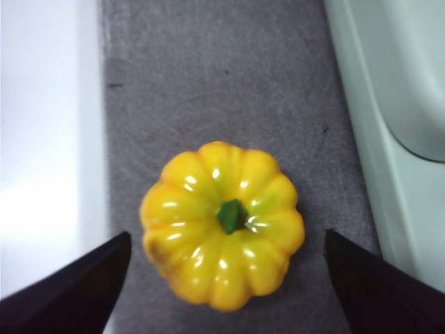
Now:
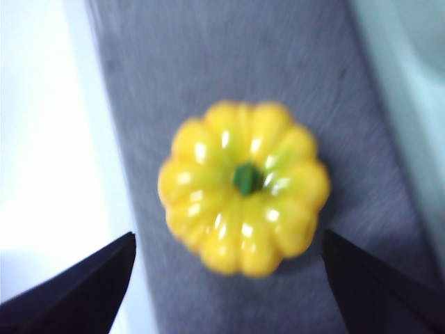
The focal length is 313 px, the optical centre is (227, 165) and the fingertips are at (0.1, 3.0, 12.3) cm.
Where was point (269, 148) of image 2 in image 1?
[255, 191]
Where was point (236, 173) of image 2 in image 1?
[222, 209]
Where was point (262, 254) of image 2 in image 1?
[233, 290]
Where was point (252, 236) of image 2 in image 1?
[227, 271]
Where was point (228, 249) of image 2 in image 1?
[201, 280]
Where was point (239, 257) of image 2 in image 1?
[211, 289]
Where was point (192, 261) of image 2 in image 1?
[161, 284]
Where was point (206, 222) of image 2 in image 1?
[183, 250]
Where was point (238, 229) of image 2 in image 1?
[214, 263]
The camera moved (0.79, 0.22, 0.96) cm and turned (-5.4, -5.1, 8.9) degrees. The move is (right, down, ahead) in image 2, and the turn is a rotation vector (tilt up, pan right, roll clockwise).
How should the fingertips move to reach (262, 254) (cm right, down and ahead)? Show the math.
In image 1: (233, 290)
Lens distortion: small
Without the rotation = (233, 290) rotated by (5.4, 5.1, -8.9) degrees = (277, 253)
Disparity in x = 277 − 262 = 15 px
Pixels from centre = 277 − 227 = 50 px
Depth = (focal length × move right − pixels from centre × move ahead) ÷ disparity = (313 × 0.79 − 50 × 0.96) ÷ 15 = (247.27 − 48) ÷ 15 = 199.27 ÷ 15 = 13.3 cm
Right of the camera = (x − centre x) × depth ÷ focal length = (262 − 227) × 13.3 ÷ 313 = 1.5 cm
Down from the camera = (y − centre y) × depth ÷ focal length = (254 − 165) × 13.3 ÷ 313 = 3.8 cm
From the fingertips = (right, down, depth) − fingertips = (1.5, 3.8, 13.3) − (0.1, 3.0, 12.3) = (1.4, 0.8, 1.0) cm
Would closing now pinch that exact spot? maybe
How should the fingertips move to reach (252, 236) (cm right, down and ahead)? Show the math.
In image 1: (227, 271)
Lens distortion: small
Without the rotation = (227, 271) rotated by (5.4, 5.1, -8.9) degrees = (268, 236)
Disparity in x = 268 − 252 = 16 px
Pixels from centre = 268 − 227 = 41 px
Depth = (focal length × move right − pixels from centre × move ahead) ÷ disparity = (313 × 0.79 − 41 × 0.96) ÷ 16 = (247.27 − 39.36) ÷ 16 = 207.91 ÷ 16 = 13.0 cm
Right of the camera = (x − centre x) × depth ÷ focal length = (252 − 227) × 13.0 ÷ 313 = 1.0 cm
Down from the camera = (y − centre y) × depth ÷ focal length = (236 − 165) × 13.0 ÷ 313 = 2.9 cm
From the fingertips = (right, down, depth) − fingertips = (1.0, 2.9, 13.0) − (0.1, 3.0, 12.3) = (0.9, -0.1, 0.7) cm
Would closing now pinch that exact spot? maybe
